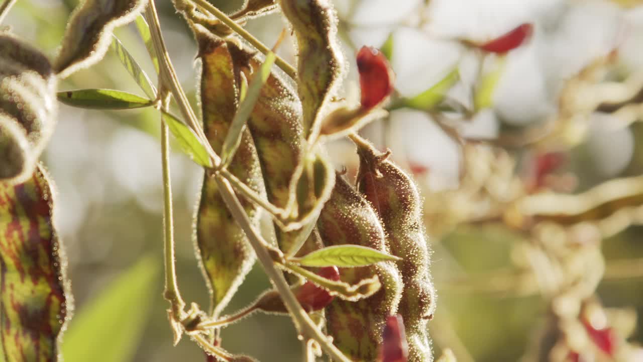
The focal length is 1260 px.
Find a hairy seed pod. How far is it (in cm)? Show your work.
Pixel: (243, 165)
Edges: (215, 38), (225, 304)
Apparent size = sqrt((225 - 215)**2 + (304 - 38)**2) = 266 px
True size ~ 6.0 cm
Depth = focal length * true size / apparent size = 1260 * 6.0 / 266 = 28.4 cm
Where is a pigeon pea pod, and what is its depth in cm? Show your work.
Pixel: (401, 241)
Edges: (370, 144), (432, 359)
Apparent size = sqrt((432 - 370)**2 + (359 - 144)**2) = 224 px
True size ~ 5.0 cm
Depth = focal length * true size / apparent size = 1260 * 5.0 / 224 = 28.1 cm
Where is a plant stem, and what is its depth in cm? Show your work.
Pixel: (169, 222)
Edges: (161, 87), (177, 319)
Apparent size = sqrt((177 - 161)**2 + (319 - 87)**2) = 233 px
True size ~ 4.9 cm
Depth = focal length * true size / apparent size = 1260 * 4.9 / 233 = 26.5 cm
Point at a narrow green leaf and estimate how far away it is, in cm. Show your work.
Pixel: (245, 109)
Edges: (222, 161), (271, 52)
Apparent size = sqrt((271 - 222)**2 + (161 - 52)**2) = 120 px
True size ~ 2.3 cm
Depth = focal length * true size / apparent size = 1260 * 2.3 / 120 = 24.1 cm
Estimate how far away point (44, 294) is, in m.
0.267
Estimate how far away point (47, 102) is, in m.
0.224
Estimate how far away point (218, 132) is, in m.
0.282
